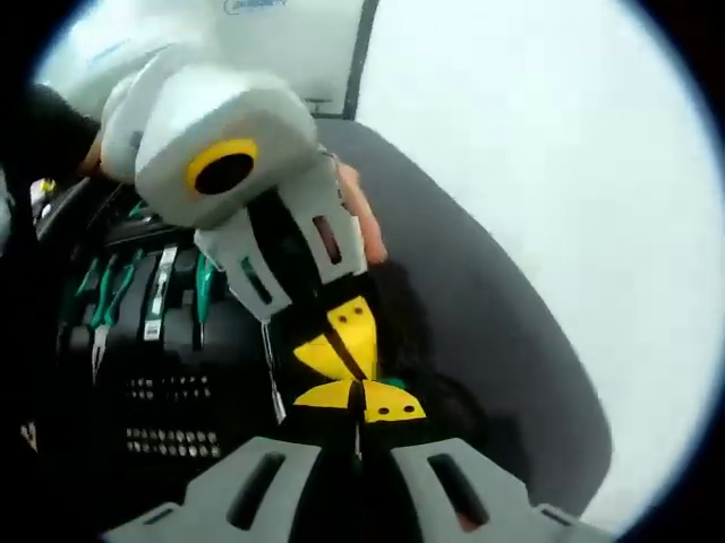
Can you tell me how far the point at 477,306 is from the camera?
8.78 inches

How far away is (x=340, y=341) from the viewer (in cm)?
12.7

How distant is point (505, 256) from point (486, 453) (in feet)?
0.93

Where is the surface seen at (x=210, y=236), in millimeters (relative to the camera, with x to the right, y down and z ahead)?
(-79, -18, 108)

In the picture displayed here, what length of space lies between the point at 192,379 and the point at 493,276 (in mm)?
321

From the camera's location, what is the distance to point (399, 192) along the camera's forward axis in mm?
376

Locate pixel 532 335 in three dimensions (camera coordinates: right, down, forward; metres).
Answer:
(0.193, 0.072, 0.208)

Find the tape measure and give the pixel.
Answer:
[393,385]

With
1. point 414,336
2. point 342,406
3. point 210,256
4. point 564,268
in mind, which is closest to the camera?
point 342,406

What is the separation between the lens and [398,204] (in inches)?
13.55

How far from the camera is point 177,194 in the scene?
0.202ft

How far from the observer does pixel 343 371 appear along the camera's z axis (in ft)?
0.42

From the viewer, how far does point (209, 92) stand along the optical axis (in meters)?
0.04

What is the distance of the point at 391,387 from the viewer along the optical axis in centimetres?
9.5

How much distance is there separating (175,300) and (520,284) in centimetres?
38.6

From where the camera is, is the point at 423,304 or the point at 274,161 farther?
the point at 423,304

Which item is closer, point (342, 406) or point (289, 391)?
point (342, 406)

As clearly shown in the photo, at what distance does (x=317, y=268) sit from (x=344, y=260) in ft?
0.05
